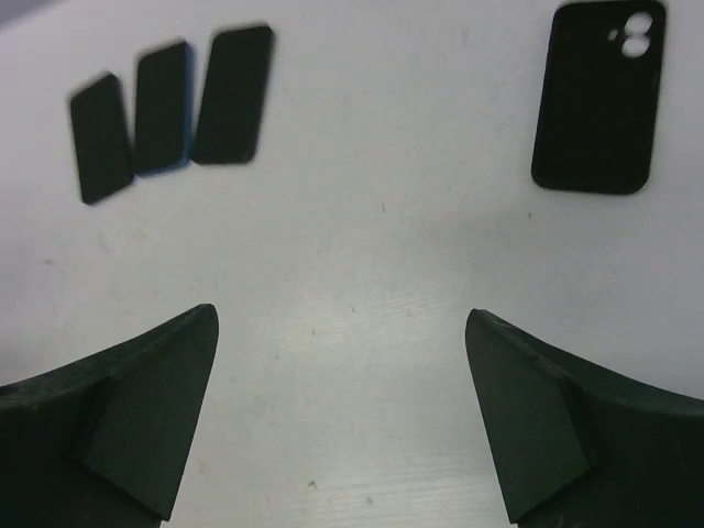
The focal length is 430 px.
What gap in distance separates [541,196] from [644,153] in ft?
0.229

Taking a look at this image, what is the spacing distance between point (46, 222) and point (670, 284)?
588 mm

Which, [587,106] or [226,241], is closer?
[587,106]

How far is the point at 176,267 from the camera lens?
410 mm

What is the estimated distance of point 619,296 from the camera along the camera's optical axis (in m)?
0.286

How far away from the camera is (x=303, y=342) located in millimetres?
354

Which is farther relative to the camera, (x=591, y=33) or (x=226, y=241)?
(x=226, y=241)

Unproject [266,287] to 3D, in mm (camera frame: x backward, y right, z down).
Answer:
(-374, -72, 22)

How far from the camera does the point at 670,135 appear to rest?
11.59 inches

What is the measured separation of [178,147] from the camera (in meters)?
0.428

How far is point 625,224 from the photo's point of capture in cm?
29.4

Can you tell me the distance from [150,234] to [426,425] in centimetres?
31.4

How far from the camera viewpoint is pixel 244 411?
1.178 feet

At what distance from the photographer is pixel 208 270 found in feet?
1.305

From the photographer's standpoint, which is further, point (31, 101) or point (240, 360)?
point (31, 101)

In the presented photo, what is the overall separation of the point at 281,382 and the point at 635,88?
0.343 metres

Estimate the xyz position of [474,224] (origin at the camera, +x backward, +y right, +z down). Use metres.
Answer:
(-0.327, 0.094, -0.028)

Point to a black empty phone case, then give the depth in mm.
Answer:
[600, 94], 310 mm
